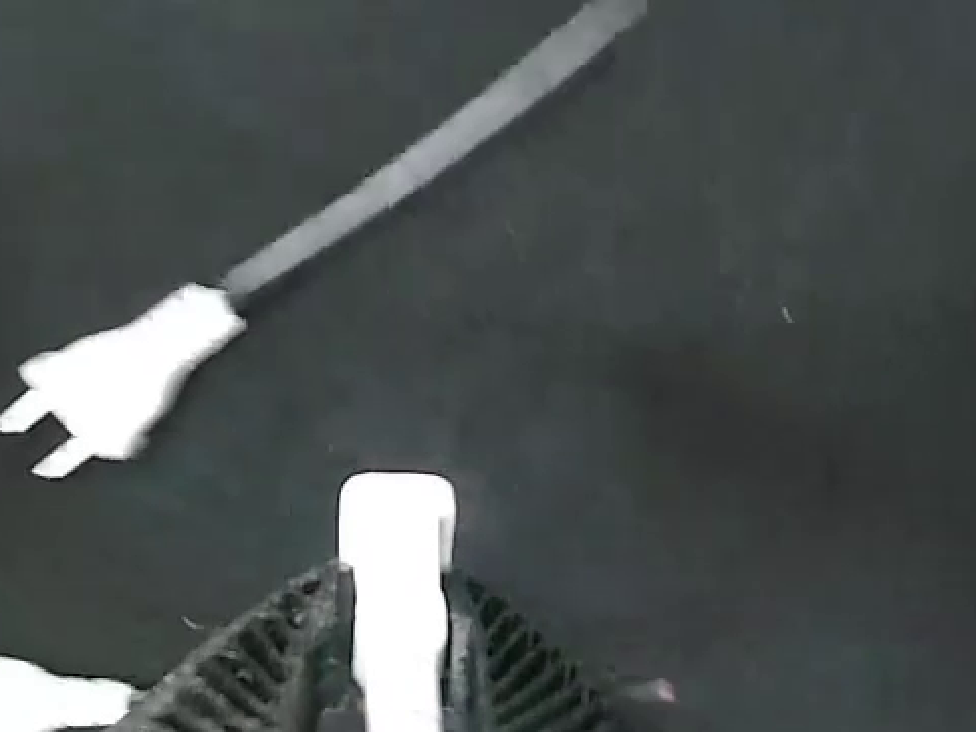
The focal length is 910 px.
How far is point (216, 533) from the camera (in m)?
0.21
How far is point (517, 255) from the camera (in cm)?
19.0
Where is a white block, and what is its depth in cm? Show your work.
Position in the image: (396, 525)
Edge pixels: (353, 644), (446, 644)
Span in pixels = 446 − 353 = 93 px
Real span ≈ 1.3 cm
Depth = focal length × real span / span in pixels = 910 × 1.3 / 93 = 12.7 cm
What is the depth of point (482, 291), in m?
0.19
